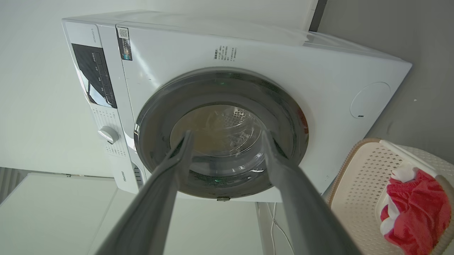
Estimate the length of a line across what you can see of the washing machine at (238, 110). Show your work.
Physical size ≈ 81.1 cm
Edge pixels: (85, 96), (373, 123)
Size in the image = √((373 − 85)² + (123 − 96)²) = 289 px
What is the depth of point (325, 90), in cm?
44.3
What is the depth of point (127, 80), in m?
0.423
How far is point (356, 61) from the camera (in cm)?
40.2
